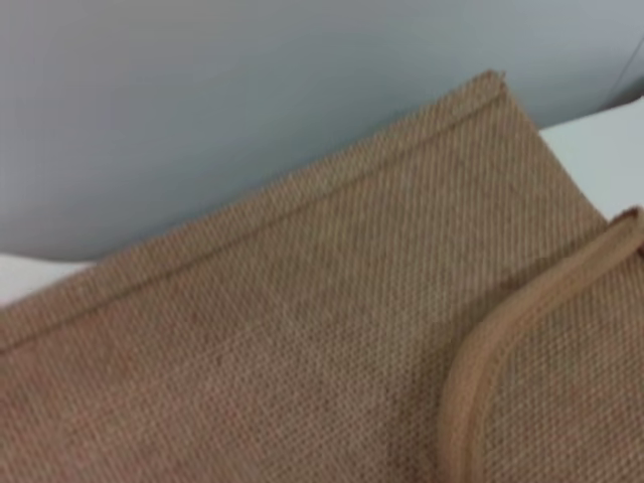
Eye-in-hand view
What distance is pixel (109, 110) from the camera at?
roughly 228 mm
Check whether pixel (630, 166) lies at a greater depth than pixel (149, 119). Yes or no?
yes
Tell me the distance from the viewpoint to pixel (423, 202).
roughly 232 mm
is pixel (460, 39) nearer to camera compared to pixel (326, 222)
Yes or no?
no
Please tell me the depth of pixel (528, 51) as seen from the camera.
roughly 312 mm
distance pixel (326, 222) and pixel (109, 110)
roughly 90 mm
